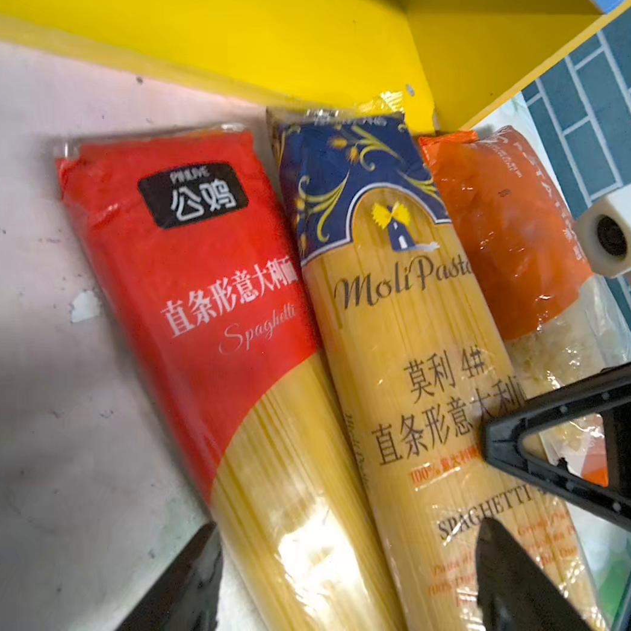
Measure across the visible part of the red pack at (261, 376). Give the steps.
Actual size ≈ 6.4 cm
Opposite edges: (162, 415), (322, 353)
Size in pixels = √((322 - 162)² + (415 - 353)²) = 172 px
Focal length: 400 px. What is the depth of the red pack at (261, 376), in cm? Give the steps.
Distance = focal length · actual size / size in pixels = 400 · 6.4 / 172 = 14.9 cm
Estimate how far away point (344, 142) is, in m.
0.188
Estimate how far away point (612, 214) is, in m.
0.162
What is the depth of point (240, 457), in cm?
14.3
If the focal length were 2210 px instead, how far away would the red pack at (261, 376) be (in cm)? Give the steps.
Distance = focal length · actual size / size in pixels = 2210 · 6.4 / 172 = 82.2 cm
